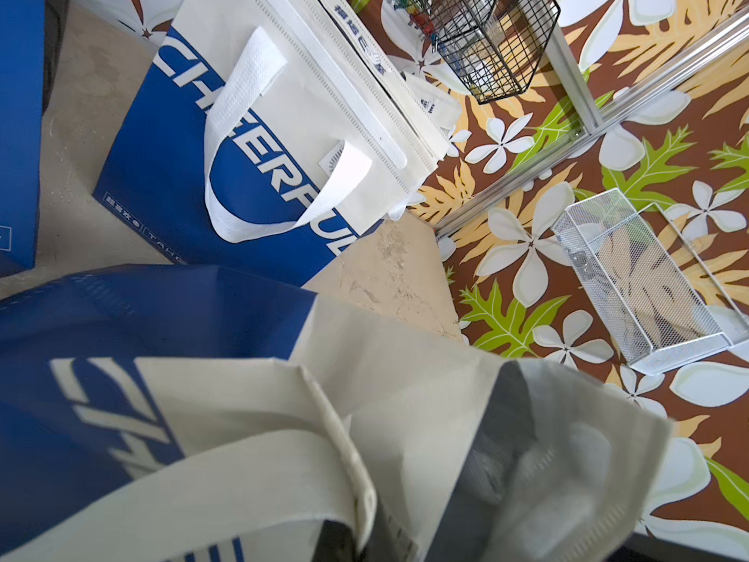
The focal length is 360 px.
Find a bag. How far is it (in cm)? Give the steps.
Location: (260, 201)
Edges: (168, 256), (357, 23)
Size in the image = √((357 - 168)² + (256 - 23)²) = 300 px
True size ≈ 26.4 cm
Distance from the camera = focal length · true size / size in the image = 360 · 26.4 / 300 = 31.7 cm
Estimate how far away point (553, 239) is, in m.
0.781
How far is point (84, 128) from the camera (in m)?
0.378
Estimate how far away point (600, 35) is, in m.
0.607
